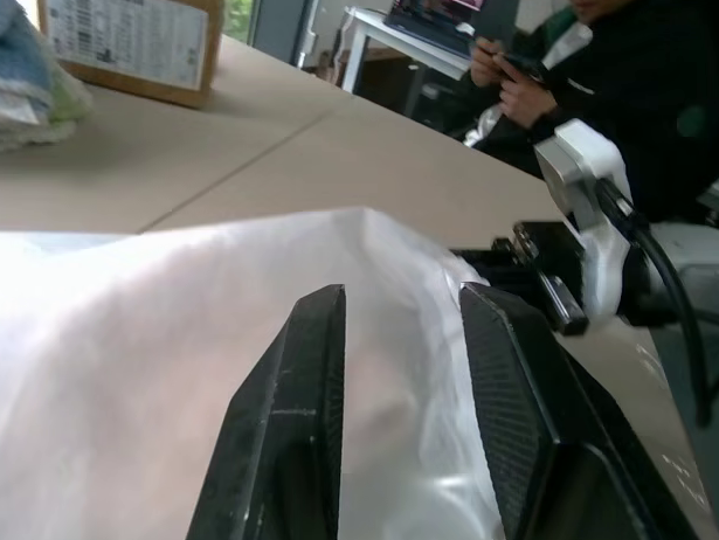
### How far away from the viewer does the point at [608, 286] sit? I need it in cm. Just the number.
20.8

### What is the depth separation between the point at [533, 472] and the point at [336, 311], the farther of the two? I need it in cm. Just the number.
2.0

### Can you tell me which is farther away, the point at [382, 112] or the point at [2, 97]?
point at [382, 112]

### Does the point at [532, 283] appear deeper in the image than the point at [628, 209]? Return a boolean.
True

